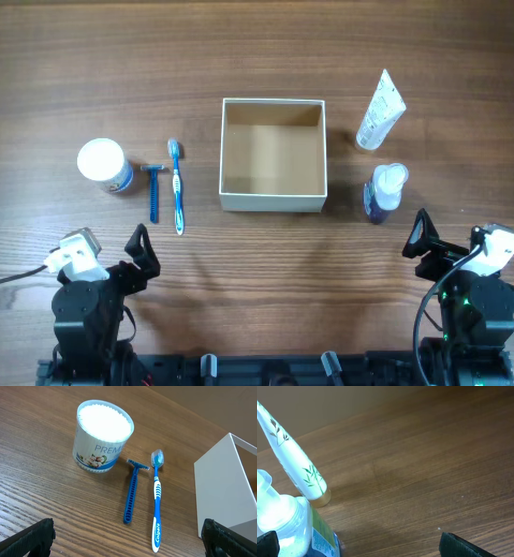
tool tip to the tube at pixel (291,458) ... 19.4 centimeters
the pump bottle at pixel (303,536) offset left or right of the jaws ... 5.5 centimeters left
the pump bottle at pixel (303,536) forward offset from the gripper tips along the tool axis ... 4.5 centimeters
